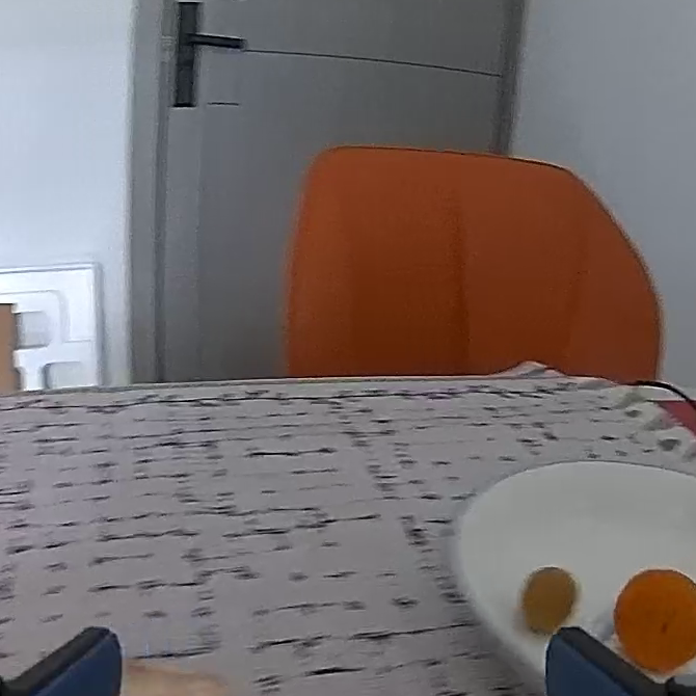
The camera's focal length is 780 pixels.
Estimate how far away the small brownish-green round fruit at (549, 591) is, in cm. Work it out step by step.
Real size ~ 3.0 cm
Endpoints: (539, 635), (556, 567)
Apparent size = sqrt((556 - 539)**2 + (635 - 567)**2) = 70 px
Distance from the camera = focal length * real size / apparent size = 780 * 3.0 / 70 = 33.4 cm
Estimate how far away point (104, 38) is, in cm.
139.7
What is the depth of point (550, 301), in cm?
86.4
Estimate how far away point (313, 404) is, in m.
0.523
